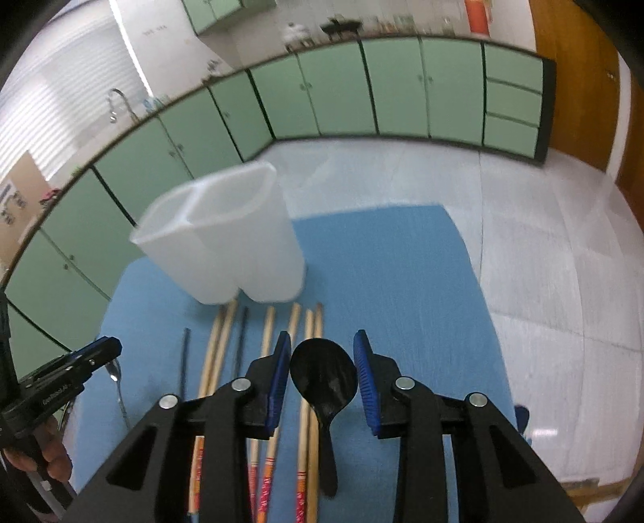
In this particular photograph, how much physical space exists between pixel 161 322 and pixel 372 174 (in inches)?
49.46

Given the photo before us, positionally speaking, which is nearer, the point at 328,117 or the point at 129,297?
the point at 129,297

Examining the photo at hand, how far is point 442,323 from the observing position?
0.663 ft

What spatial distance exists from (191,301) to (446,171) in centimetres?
135.2

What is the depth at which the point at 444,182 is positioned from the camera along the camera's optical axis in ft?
3.583

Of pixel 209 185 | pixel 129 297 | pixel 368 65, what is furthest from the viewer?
pixel 368 65

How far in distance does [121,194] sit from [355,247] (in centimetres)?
137.5

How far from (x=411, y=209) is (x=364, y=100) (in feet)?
4.882

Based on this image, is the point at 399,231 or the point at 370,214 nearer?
the point at 399,231

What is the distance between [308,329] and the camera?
0.229 meters

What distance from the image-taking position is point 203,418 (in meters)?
0.061

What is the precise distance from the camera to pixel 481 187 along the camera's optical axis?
1.018 metres

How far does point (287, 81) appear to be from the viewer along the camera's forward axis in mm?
1399

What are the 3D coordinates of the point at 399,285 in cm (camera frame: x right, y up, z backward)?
(7.8, -1.1, -23.8)

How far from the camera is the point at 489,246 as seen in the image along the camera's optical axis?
0.805 metres

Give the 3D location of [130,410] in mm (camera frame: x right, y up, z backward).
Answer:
(-246, -175, -208)

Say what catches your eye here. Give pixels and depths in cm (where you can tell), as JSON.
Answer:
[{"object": "pale tiled floor", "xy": [543, 262]}, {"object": "black spoon", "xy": [324, 376], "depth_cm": 10.8}]

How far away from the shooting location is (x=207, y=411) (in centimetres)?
6.3
